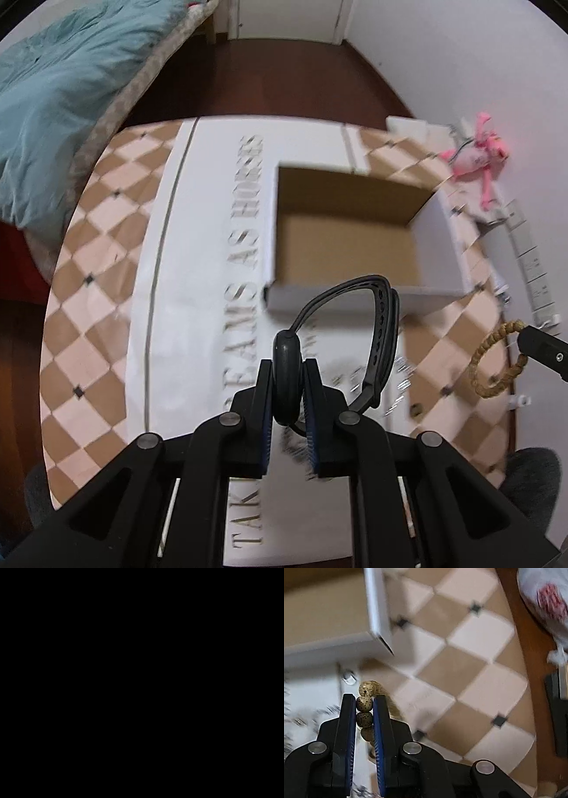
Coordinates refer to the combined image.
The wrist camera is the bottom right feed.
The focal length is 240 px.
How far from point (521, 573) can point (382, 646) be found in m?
0.633

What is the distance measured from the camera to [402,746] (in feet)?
0.284

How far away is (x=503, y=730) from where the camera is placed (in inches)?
9.22

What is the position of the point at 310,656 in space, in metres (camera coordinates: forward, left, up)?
(0.210, 0.111, 0.024)

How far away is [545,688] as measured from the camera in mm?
665

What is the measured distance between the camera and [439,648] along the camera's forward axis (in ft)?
0.810

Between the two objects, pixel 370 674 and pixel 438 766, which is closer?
pixel 438 766

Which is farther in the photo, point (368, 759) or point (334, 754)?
point (368, 759)

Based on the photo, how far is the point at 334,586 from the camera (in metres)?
0.259

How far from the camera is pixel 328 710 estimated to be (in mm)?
245

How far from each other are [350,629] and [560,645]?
2.167 feet

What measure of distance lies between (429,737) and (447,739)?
0.059ft

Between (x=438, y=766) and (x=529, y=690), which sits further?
(x=529, y=690)

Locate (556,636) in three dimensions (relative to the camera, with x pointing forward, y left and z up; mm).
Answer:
(648, -415, 121)

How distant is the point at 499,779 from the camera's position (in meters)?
0.069

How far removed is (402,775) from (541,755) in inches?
28.24

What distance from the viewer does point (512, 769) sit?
229 mm

